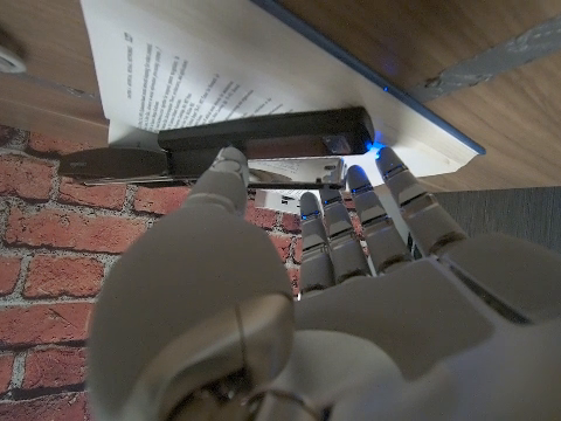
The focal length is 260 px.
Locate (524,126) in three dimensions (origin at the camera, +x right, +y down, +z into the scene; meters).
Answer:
(0.143, -0.045, 0.142)

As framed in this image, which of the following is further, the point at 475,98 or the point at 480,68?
the point at 475,98

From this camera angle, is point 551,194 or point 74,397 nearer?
point 74,397

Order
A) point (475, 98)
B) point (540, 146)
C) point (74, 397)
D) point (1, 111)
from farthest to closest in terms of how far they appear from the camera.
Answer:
point (74, 397)
point (1, 111)
point (540, 146)
point (475, 98)

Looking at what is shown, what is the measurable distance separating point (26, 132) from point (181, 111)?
0.41m

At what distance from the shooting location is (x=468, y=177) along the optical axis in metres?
0.25

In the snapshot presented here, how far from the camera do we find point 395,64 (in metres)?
0.12

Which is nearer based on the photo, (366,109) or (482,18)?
(482,18)

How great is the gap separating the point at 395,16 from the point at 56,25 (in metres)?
0.16

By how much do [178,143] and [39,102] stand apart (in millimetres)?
185

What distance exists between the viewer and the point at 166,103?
16.1 cm

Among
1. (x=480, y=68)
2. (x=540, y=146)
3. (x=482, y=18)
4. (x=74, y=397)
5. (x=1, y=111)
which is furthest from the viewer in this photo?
(x=74, y=397)

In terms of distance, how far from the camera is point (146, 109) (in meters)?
0.17

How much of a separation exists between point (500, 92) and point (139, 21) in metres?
0.16

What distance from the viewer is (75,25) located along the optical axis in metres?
0.14

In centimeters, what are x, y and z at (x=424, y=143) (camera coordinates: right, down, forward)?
(9.7, -4.1, 16.8)

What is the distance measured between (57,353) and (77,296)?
84 millimetres

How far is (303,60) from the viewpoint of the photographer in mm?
115

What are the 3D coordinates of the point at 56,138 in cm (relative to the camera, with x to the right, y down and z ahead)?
(-34.6, -10.2, 44.2)

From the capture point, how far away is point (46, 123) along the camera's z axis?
354 millimetres

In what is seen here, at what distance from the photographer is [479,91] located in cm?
12.1

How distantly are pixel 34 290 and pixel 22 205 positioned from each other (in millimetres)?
120

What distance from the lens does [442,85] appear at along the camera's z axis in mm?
122
